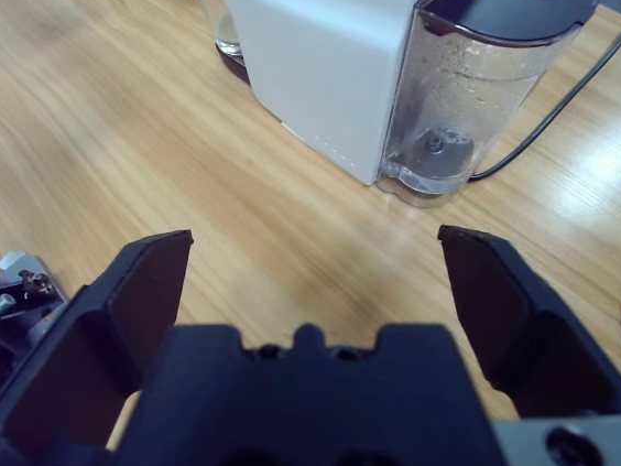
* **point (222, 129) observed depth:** 36.7 cm
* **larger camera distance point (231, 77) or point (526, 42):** Point (231, 77)
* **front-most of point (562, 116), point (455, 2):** Point (455, 2)
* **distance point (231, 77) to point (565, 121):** 37.2 cm
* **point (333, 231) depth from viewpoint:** 30.7 cm
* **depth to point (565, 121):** 34.5 cm
